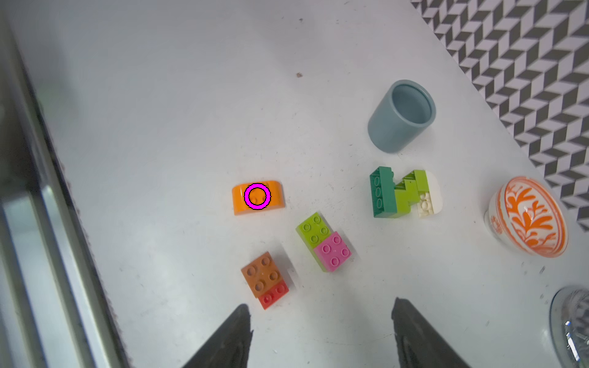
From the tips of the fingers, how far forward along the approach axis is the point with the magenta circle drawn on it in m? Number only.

0.162

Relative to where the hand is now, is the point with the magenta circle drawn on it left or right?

left

